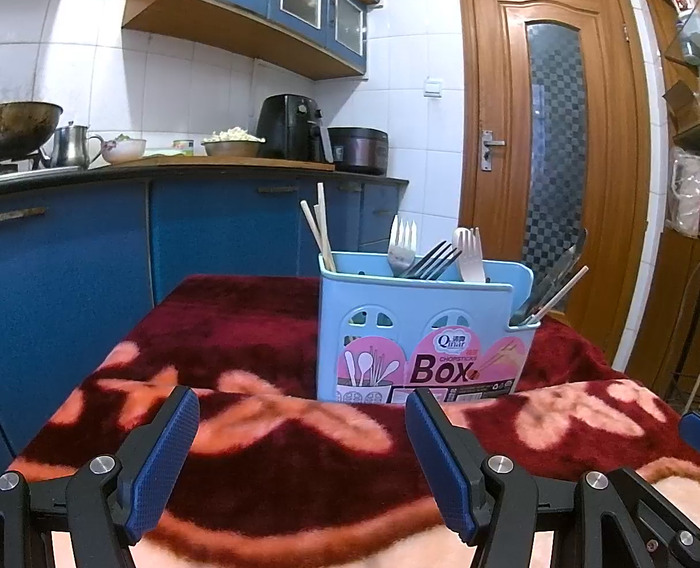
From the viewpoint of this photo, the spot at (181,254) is 66 cm away.
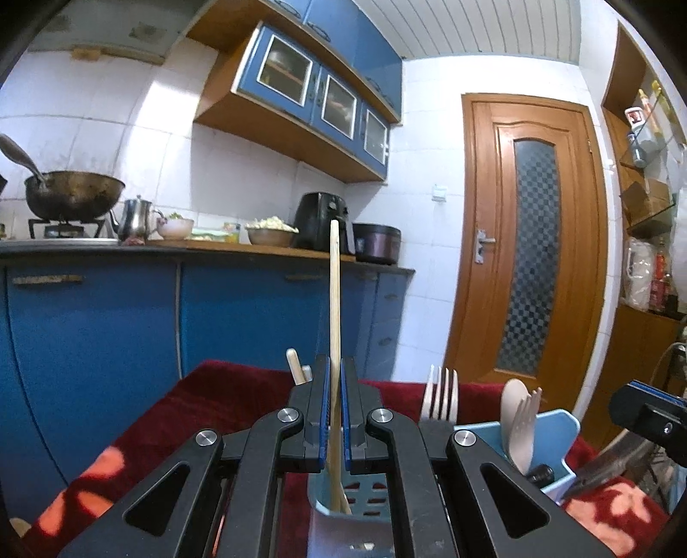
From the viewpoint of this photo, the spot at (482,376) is 125 cm away.
